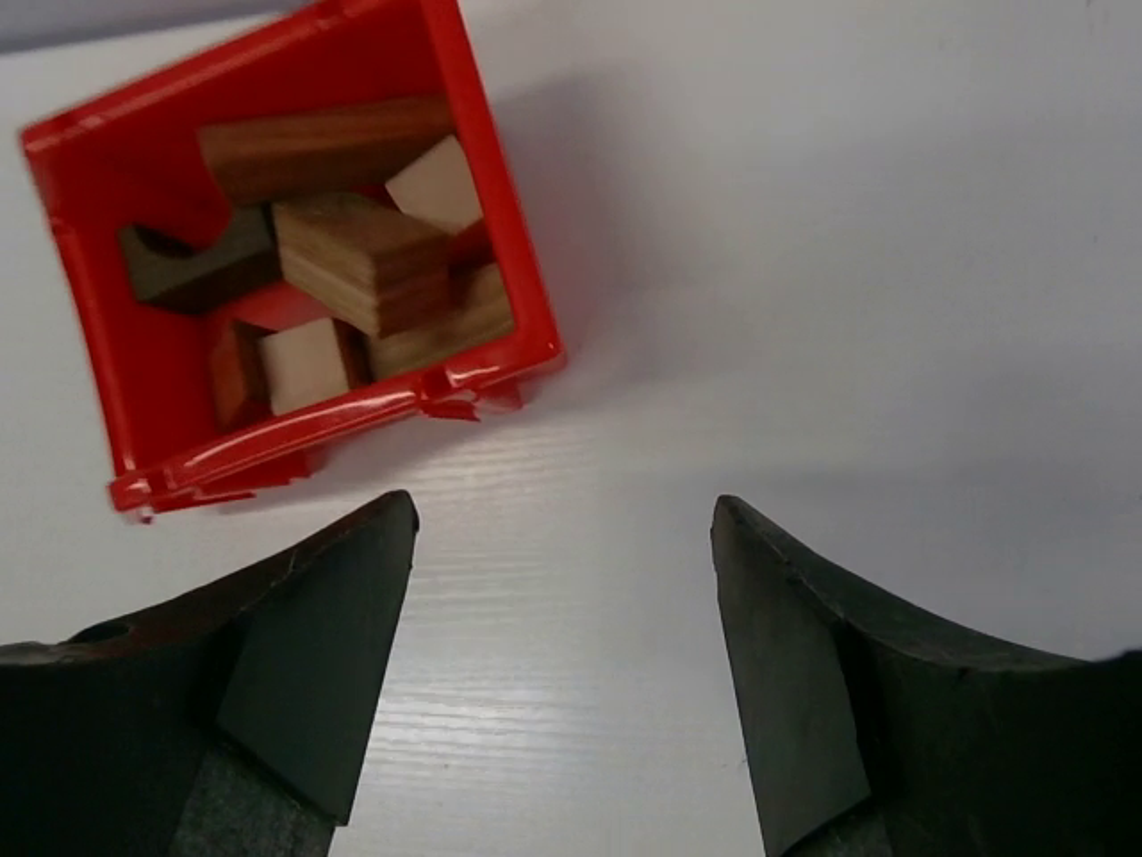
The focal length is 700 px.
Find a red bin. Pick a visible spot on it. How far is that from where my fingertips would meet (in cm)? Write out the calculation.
Where the fingertips would meet: at (560, 512), depth ≈ 14.9 cm
Red bin: at (116, 161), depth ≈ 22.3 cm
Ahead = object depth - fingertip depth = 22.3 - 14.9 = 7.4 cm
Right of the fingertips ≈ -14.5 cm
Down from the fingertips ≈ -10.3 cm
Distance = √(ahead² + right² + down²) = √(7.4² + (-14.5)² + (-10.3)²) = 19.3 cm
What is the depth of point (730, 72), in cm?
25.2
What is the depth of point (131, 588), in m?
0.28
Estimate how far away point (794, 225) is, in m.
0.25
